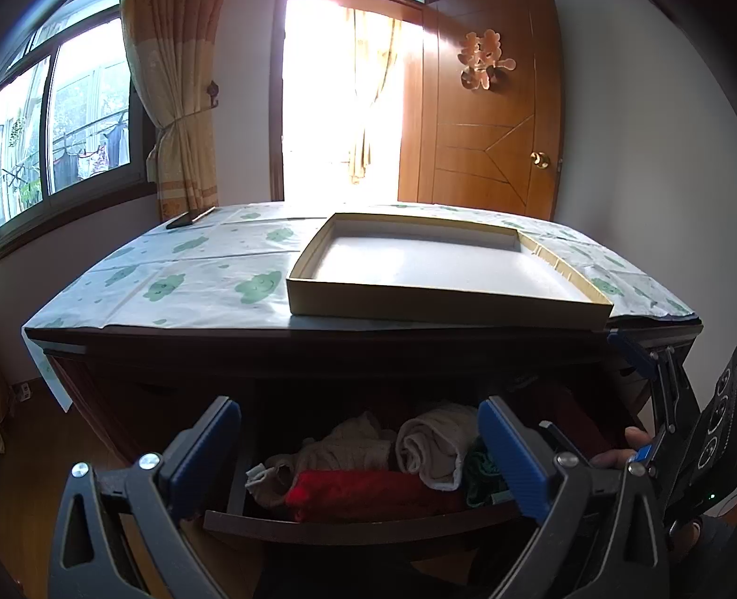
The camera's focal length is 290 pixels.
[request] Give the pixel coordinates of the shallow cardboard box.
[reply] (450,306)
[request] How far into the scene is the point at (450,468), counting from the camera?
[reply] 14.4 centimetres.
[request] Find the wooden door and give the pixel.
[reply] (483,113)
